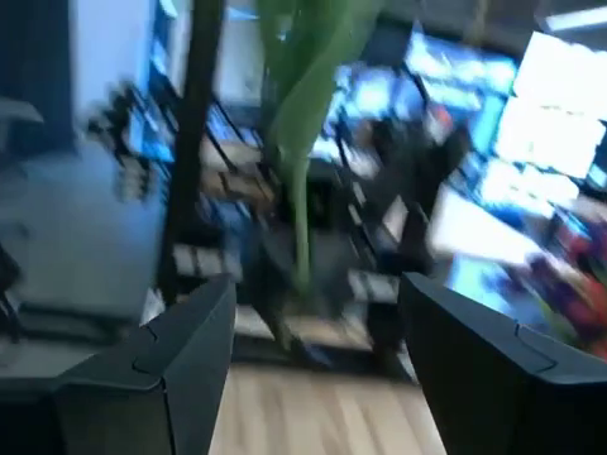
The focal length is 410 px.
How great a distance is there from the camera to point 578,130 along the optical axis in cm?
391.5

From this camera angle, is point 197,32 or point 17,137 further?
point 17,137

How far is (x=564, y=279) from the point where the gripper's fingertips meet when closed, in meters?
0.419

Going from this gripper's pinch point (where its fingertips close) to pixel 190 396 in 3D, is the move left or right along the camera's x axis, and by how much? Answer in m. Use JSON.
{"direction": "left", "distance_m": 0.025}

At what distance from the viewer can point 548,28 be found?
159.87 inches

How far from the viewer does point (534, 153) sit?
4.154m

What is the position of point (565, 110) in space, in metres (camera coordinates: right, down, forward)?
(2.507, -1.119, 3.973)

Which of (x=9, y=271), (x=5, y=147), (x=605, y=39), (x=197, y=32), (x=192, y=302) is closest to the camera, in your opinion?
(x=192, y=302)

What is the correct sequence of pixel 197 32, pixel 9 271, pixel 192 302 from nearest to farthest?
pixel 192 302 < pixel 197 32 < pixel 9 271

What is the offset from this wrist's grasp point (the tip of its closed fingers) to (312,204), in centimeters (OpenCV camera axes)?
(0.0, -3.4, 19.3)

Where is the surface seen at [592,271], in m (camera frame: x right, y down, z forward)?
(0.276, 0.042, 0.401)

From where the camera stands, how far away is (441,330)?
0.084 metres

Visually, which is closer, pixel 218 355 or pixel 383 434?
pixel 218 355

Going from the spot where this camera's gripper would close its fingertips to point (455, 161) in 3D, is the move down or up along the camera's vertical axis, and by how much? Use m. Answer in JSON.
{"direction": "up", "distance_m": 0.098}

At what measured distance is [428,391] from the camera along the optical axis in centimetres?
9.2

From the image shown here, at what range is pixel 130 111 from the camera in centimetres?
163.4

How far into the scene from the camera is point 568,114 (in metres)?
3.961

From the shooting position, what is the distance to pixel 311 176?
0.302 metres

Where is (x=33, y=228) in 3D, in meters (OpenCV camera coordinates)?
(-1.752, 0.004, 2.580)

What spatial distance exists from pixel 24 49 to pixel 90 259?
1.631m

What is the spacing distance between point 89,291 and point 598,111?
442.8cm

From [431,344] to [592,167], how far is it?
4.628 meters

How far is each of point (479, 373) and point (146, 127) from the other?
5.914ft

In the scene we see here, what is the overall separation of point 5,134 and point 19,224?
0.573 meters

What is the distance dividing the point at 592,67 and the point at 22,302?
4.740 metres

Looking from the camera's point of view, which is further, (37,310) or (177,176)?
(37,310)

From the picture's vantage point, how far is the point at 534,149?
13.625ft
